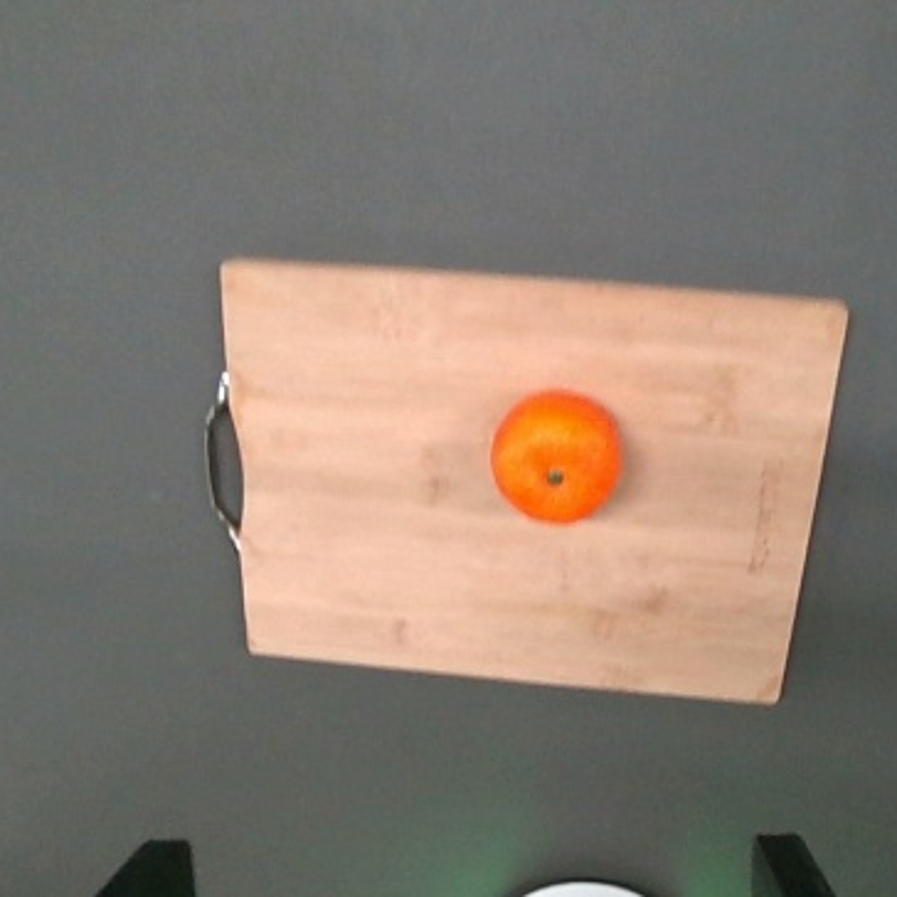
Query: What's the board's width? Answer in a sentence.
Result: The estimated width of the board is 0.326 metres.
